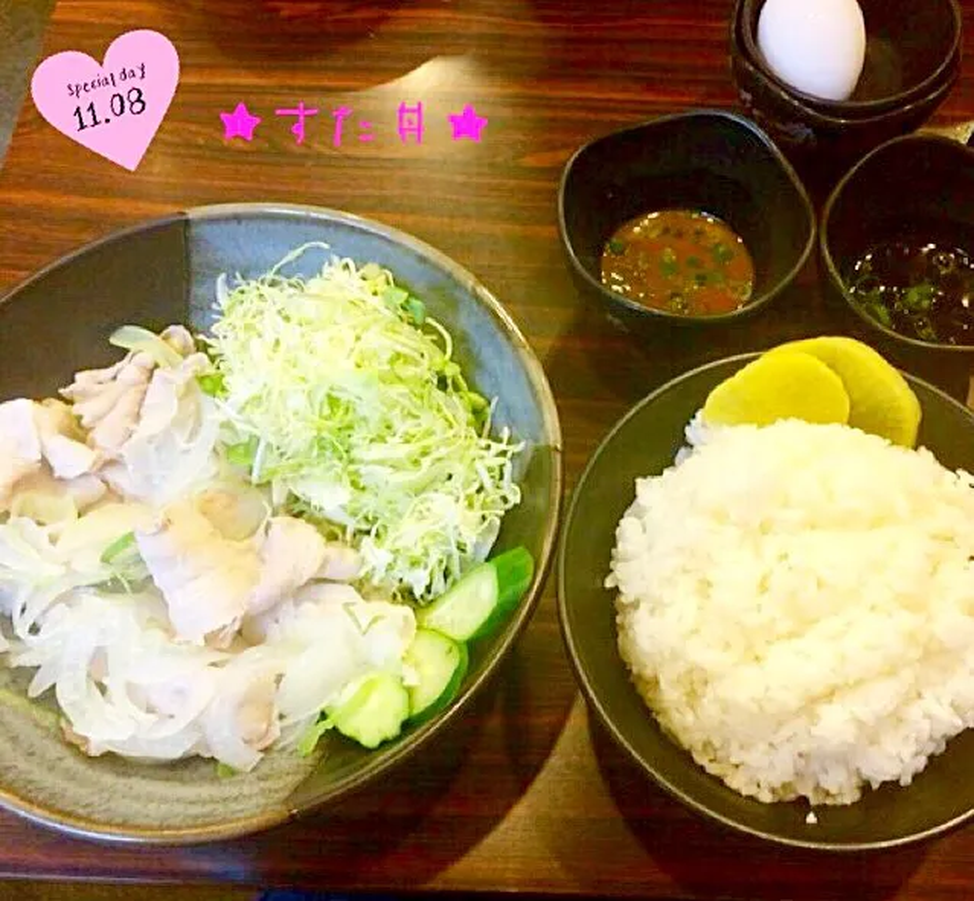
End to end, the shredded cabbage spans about 15 centimetres.
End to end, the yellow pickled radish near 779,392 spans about 5 centimetres.
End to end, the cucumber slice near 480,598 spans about 5 centimetres.
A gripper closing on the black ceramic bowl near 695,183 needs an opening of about 11 centimetres.
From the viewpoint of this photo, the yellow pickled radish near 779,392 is 68 centimetres away.
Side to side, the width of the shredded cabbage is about 10 centimetres.
